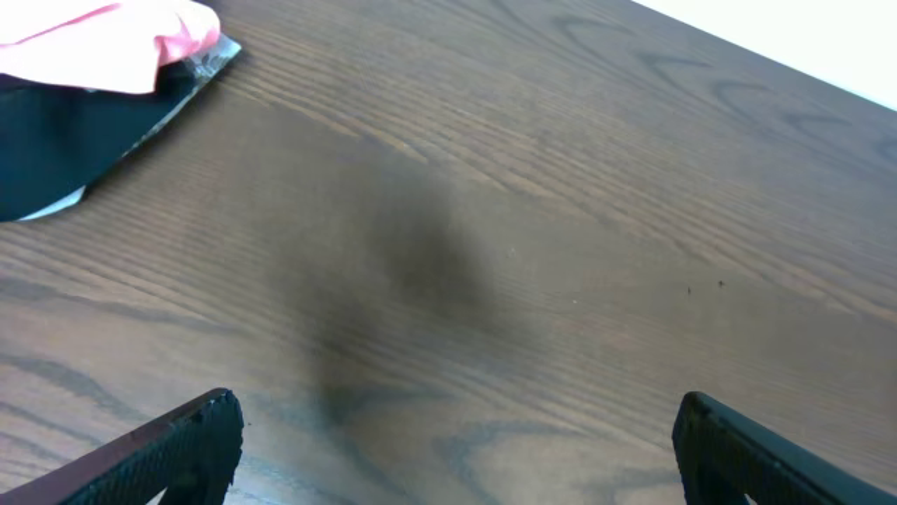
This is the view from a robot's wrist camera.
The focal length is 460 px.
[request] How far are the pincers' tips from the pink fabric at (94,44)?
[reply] Close to 30.7 cm.
